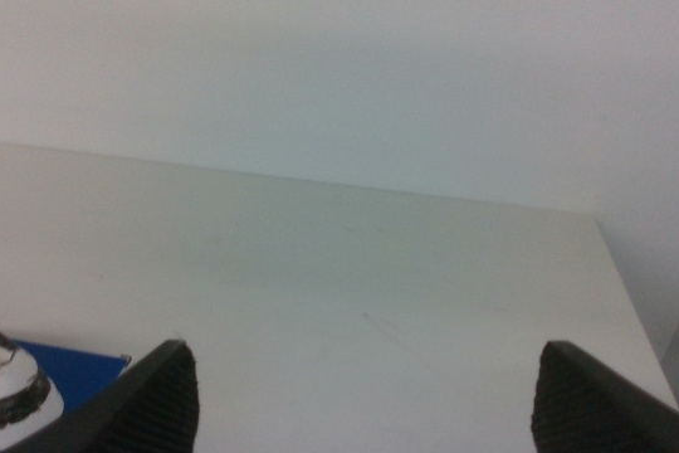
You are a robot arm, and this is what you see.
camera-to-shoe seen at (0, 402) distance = 32.8 cm
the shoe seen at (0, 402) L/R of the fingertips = left
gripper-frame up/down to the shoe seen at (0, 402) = 13.8 cm down
